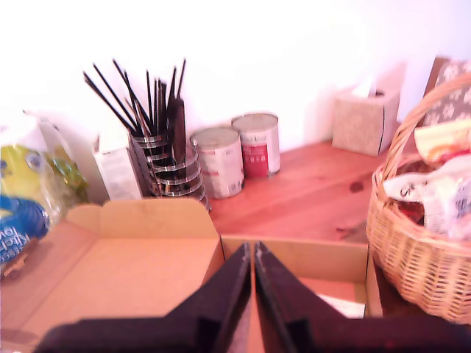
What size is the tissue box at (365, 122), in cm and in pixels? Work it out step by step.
Real size ≈ 13.6 cm
Edge pixels: (334, 121), (396, 123)
Size in the image = √((396 - 334)² + (123 - 121)²) = 62 px
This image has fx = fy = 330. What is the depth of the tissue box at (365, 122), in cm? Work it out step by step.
Distance = focal length × real size / size in the image = 330 × 13.6 / 62 = 72.4 cm
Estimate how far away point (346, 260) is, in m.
0.43
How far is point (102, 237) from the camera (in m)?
0.50
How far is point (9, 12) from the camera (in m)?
0.51
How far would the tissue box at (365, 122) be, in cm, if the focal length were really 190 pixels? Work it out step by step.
Distance = focal length × real size / size in the image = 190 × 13.6 / 62 = 41.7 cm
